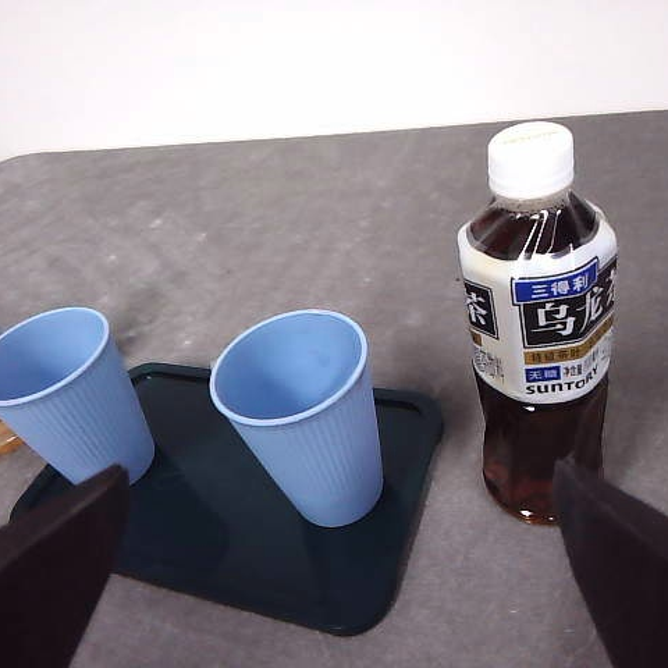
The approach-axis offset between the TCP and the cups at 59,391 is 20.6 centimetres.
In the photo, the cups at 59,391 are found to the left of the gripper.
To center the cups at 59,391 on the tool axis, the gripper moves 15.5 centimetres to the left and 8.3 centimetres down.
